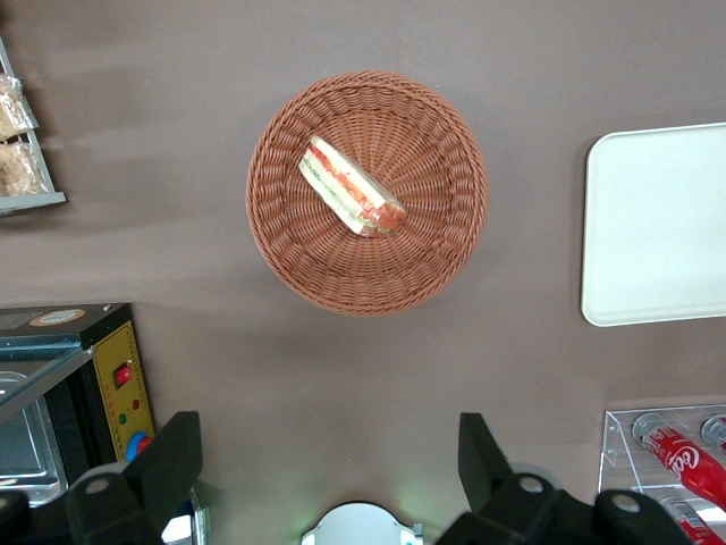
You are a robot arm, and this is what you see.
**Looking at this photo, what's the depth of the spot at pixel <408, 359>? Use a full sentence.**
The z-distance from the camera to the spot at pixel <408, 359> is 65.2 centimetres.

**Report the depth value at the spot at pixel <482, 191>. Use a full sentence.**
The z-distance from the camera to the spot at pixel <482, 191> is 52.8 centimetres.

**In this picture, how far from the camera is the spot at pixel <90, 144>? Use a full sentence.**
Along the camera's viewing axis, the spot at pixel <90, 144> is 57.1 centimetres out.

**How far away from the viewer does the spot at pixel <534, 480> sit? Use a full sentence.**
From the viewpoint of this photo, the spot at pixel <534, 480> is 10.3 centimetres away.

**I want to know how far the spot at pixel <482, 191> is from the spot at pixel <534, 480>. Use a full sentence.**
From the spot at pixel <482, 191> to the spot at pixel <534, 480> it is 46.2 centimetres.

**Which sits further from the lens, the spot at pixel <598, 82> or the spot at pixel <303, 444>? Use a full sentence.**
Seen from the camera, of the spot at pixel <303, 444> and the spot at pixel <598, 82> the further one is the spot at pixel <303, 444>.

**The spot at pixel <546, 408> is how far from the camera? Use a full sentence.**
The camera is separated from the spot at pixel <546, 408> by 67.4 centimetres.

